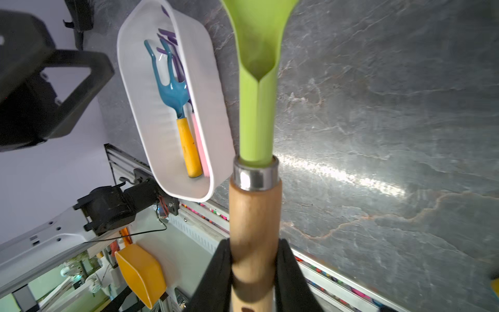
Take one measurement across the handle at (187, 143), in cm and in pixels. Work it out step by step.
True size ≈ 9.8 cm
Edge pixels: (181, 118), (196, 176)
Size in the image = √((196 - 181)² + (176 - 118)²) = 60 px
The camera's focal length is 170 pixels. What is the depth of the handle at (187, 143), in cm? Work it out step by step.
Distance from the camera = focal length × true size / size in the image = 170 × 9.8 / 60 = 27.8 cm
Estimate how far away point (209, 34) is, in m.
0.24
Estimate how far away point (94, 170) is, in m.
0.61
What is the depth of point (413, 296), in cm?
18.8
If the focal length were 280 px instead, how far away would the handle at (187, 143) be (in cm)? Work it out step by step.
Distance from the camera = focal length × true size / size in the image = 280 × 9.8 / 60 = 45.7 cm
